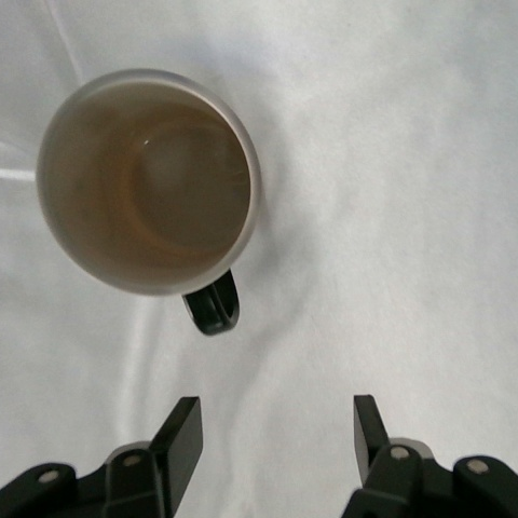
How far above or below the gripper's pointing line does the cup @ (149, 177) sit in the in-hand camera in cm? Reply in plain English. In the gripper's frame, the cup @ (149, 177) sits relative to its pointing line, up or down, at 10 centimeters up.
Estimate the camera's range to the wrinkly cloth @ (442, 261). Use cm. Reply in plain English. The camera is separated from the wrinkly cloth @ (442, 261) by 27 centimeters.
Check: the wrinkly cloth @ (442, 261) lies to the left of the end effector? Write 1 for yes and 0 for no. 0
State whether the cup @ (149, 177) appears left or right of the gripper. Reply in plain English. In the photo, the cup @ (149, 177) is found to the left of the gripper.
